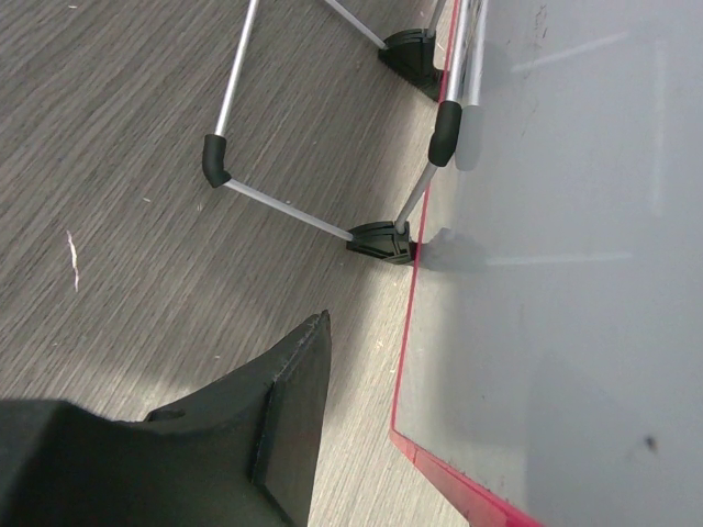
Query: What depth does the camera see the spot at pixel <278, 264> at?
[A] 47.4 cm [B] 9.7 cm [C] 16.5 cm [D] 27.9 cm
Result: D
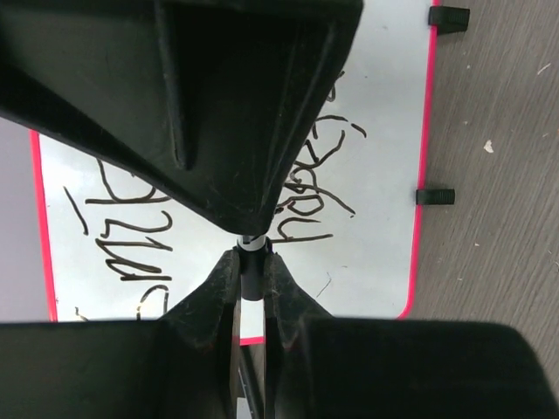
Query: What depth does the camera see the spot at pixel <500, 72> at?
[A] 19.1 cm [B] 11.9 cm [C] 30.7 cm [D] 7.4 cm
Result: C
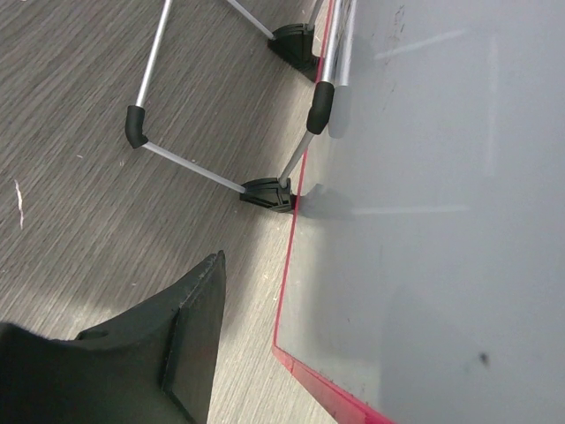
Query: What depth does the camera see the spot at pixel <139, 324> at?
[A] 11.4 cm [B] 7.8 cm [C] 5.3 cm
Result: B
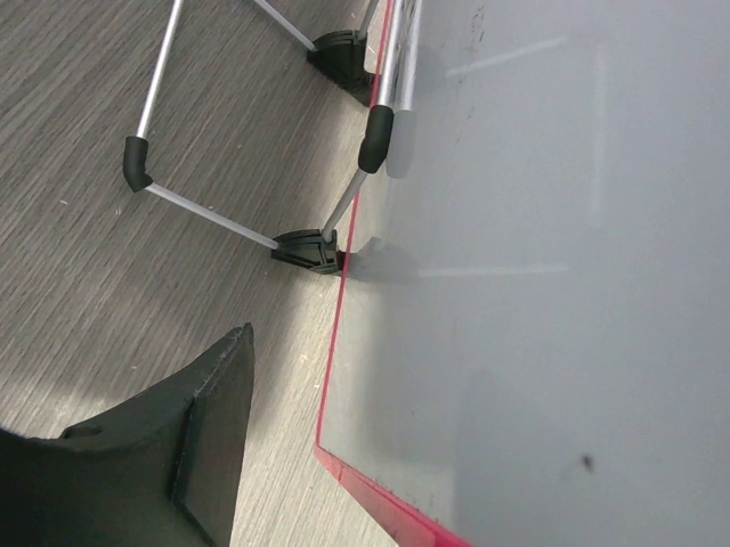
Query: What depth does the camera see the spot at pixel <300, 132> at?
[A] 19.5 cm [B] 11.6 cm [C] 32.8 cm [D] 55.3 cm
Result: C
